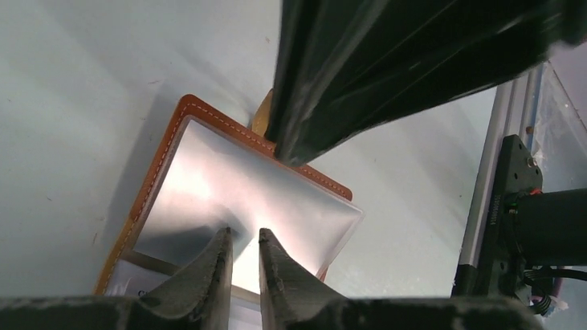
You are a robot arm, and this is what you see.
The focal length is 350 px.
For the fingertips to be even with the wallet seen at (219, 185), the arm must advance 17 mm.
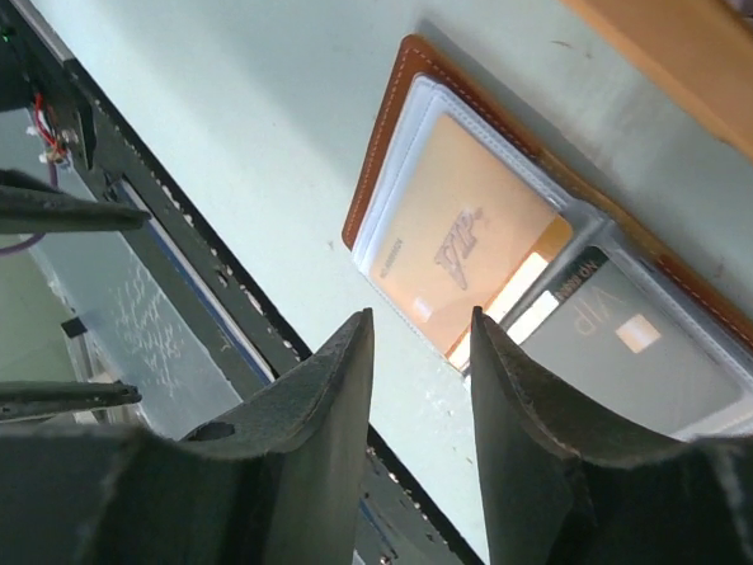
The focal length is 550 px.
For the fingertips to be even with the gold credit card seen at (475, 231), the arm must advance 37 mm.
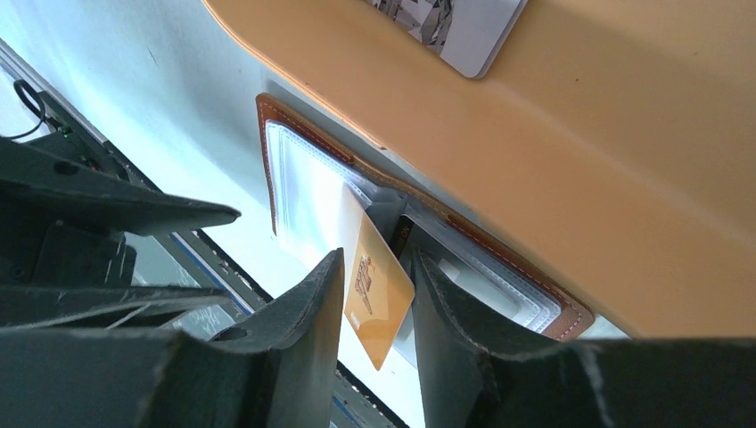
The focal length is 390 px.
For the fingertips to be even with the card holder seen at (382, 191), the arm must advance 18 mm.
